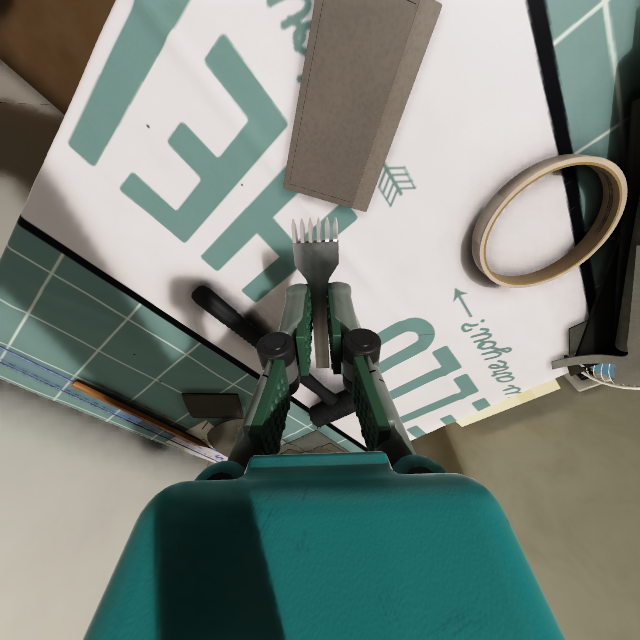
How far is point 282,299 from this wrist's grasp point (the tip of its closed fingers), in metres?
0.09

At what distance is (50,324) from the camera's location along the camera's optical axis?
230 mm

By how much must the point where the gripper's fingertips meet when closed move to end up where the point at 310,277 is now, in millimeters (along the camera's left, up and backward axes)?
(5, 20, 2)

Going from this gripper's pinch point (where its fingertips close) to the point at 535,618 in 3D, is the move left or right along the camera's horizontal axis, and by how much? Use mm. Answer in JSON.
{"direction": "right", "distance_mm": 30}

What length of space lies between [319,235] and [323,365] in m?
0.09

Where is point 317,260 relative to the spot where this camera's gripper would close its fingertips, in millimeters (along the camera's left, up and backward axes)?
(1, 28, 8)

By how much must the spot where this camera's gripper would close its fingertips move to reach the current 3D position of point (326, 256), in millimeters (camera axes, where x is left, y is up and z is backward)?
(-3, 29, 9)

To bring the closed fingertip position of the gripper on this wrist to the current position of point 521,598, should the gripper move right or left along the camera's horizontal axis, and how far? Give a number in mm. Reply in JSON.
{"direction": "right", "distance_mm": 29}

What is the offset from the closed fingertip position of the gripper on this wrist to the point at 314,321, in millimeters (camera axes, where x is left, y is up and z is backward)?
(3, -2, -15)

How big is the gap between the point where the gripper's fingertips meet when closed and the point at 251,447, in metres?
0.07

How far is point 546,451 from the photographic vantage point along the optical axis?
761 millimetres

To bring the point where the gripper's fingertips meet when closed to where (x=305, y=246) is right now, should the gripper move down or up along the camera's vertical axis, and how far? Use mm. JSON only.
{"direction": "up", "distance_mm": 33}

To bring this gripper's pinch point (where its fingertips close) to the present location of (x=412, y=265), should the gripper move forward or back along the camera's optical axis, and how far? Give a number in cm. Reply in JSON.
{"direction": "forward", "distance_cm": 6.0}

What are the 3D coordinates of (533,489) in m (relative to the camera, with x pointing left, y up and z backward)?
(-0.596, -0.473, -0.731)

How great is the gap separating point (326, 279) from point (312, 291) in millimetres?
10

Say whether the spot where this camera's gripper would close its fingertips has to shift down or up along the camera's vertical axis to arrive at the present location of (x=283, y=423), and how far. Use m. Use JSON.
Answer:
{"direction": "down", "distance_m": 0.041}

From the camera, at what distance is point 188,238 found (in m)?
0.18

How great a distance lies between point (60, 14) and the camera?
1.582 feet

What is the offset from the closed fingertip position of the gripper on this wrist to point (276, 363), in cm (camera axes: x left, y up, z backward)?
(1.5, -1.7, 4.1)
